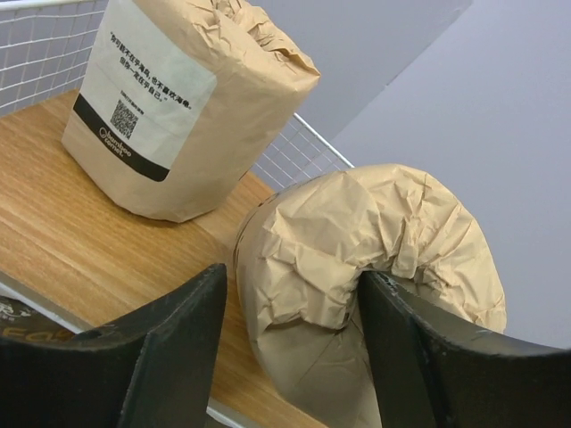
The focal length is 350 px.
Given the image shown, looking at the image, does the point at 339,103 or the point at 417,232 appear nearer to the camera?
the point at 417,232

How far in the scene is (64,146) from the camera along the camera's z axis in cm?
19.8

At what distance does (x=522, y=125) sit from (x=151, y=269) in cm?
49.1

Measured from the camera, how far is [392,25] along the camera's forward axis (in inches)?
17.38

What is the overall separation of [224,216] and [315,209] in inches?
5.91

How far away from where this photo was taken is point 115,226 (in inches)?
7.77

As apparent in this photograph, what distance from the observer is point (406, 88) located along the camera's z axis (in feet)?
1.560

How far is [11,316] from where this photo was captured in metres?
0.211

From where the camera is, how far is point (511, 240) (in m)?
0.546

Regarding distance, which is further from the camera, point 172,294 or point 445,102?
point 445,102

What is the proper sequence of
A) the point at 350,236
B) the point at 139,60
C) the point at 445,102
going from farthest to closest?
the point at 445,102 → the point at 139,60 → the point at 350,236

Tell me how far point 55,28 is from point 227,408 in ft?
0.713

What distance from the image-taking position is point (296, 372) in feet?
0.417

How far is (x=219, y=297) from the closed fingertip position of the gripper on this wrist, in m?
0.035

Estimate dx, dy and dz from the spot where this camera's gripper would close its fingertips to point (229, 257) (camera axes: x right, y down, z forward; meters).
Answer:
(-0.042, 0.008, 0.095)

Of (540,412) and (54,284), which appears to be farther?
(54,284)

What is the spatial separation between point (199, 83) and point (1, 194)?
0.111 m

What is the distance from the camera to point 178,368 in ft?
0.272

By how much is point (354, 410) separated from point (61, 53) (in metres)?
0.236

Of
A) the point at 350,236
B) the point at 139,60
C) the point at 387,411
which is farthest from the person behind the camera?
the point at 139,60

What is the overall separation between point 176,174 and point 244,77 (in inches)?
2.52

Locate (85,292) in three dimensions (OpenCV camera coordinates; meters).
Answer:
(-0.100, 0.035, 0.167)

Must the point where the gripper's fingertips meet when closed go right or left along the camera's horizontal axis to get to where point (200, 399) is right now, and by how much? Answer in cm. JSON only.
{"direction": "left", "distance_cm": 2.6}

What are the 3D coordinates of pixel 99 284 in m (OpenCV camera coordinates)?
(-0.096, 0.033, 0.174)

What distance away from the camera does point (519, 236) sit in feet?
1.774

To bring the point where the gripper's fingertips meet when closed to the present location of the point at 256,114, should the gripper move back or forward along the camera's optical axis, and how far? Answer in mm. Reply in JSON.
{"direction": "forward", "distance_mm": 25}

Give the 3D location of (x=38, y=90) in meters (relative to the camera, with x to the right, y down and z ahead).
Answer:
(-0.148, -0.075, 0.202)
